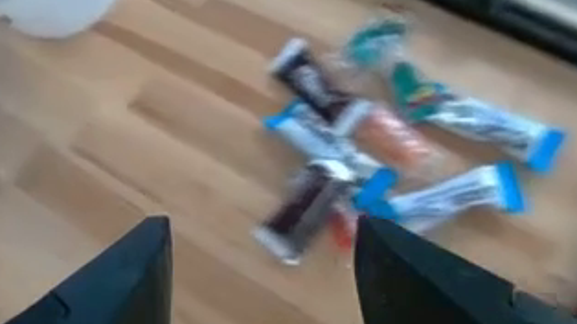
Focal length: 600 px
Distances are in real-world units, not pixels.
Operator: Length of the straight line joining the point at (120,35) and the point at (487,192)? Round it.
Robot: The point at (487,192) lies at a distance from the point at (120,35) of about 29 centimeters.
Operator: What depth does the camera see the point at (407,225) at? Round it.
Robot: The distance between the lens and the point at (407,225) is 41 centimeters.
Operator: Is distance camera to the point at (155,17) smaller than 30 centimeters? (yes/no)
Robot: no
